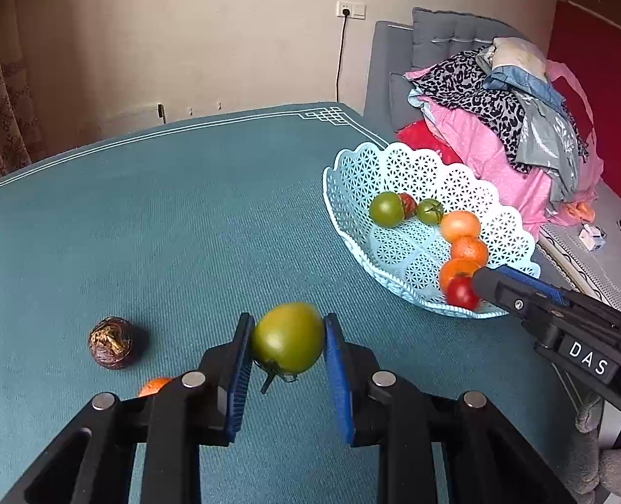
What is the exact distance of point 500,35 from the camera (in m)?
1.33

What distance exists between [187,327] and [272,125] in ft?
1.14

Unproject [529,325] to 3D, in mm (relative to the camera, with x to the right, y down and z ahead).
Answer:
(107, 36, 116)

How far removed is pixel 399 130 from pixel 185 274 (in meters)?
1.53

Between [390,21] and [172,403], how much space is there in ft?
5.92

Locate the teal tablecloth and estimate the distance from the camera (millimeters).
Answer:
(142, 230), 263 millimeters

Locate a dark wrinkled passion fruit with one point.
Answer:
(113, 343)

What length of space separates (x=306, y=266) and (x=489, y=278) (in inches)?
5.92

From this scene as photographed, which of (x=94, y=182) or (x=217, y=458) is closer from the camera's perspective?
(x=217, y=458)

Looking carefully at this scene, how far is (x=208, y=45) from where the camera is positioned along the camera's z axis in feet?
3.36

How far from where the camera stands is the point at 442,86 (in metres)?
1.23

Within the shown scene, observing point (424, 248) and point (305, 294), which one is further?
point (424, 248)

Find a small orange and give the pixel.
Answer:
(153, 386)

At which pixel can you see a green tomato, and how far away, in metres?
(287, 338), 0.103 metres

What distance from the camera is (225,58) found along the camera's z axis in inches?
43.46

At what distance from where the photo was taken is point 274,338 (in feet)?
0.34

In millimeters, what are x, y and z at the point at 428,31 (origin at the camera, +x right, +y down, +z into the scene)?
(640, -1128, 1167)

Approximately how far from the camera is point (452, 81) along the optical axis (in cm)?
120.9

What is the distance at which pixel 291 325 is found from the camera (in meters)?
0.10

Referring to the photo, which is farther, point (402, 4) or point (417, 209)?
point (402, 4)

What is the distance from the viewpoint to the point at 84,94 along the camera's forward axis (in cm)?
88.4

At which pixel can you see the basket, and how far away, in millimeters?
(354,161), 289 millimeters
